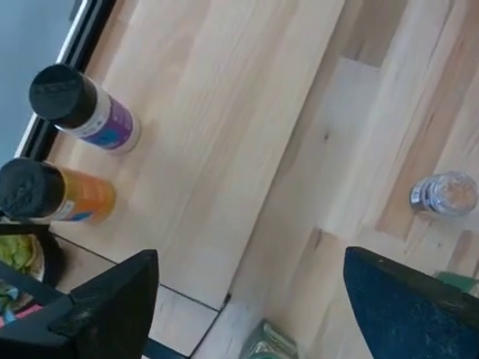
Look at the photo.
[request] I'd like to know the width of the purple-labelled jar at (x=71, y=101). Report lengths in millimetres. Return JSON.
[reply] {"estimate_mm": 42}
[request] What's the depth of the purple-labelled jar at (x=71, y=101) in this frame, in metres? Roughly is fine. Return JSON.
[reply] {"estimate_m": 0.26}
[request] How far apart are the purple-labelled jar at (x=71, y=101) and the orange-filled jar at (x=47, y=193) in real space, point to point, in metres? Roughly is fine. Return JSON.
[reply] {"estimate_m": 0.07}
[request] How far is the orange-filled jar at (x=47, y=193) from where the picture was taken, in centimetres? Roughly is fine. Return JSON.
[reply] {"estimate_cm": 26}
